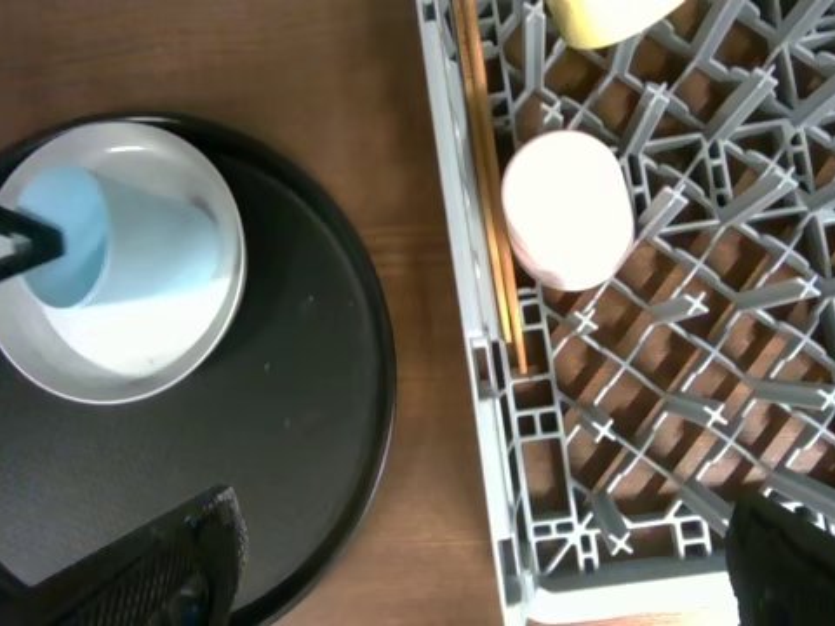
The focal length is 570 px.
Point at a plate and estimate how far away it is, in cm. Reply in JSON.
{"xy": [106, 353], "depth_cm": 38.6}
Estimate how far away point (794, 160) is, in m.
0.347
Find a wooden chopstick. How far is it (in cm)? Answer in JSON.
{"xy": [484, 155], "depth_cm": 35.3}
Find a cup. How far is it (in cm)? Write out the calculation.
Position in the image: (141, 237)
Edge pixels: (115, 181), (124, 301)
Apparent size = sqrt((124 - 115)^2 + (301 - 181)^2) = 120 px
Real size: about 6.9 cm
Distance from the camera = focal length * real size / apparent size = 570 * 6.9 / 120 = 32.8 cm
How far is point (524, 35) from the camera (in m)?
0.306
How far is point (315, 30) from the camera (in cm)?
39.8
